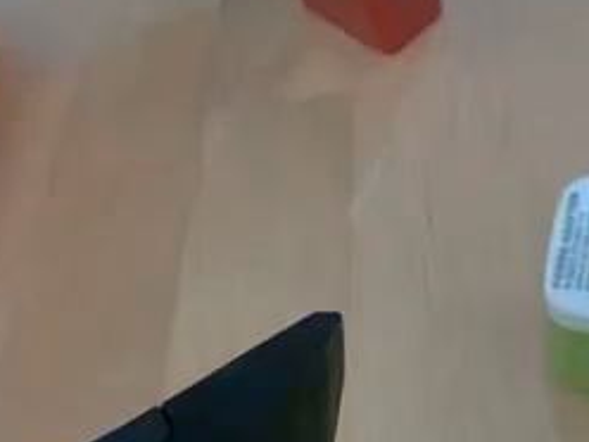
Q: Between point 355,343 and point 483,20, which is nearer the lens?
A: point 355,343
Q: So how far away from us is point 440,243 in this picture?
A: 19.5 centimetres
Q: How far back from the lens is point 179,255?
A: 22.0 centimetres
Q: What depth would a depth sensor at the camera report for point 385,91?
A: 23.1 centimetres
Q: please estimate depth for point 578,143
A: 19.8 centimetres
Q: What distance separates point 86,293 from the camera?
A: 22.3 centimetres
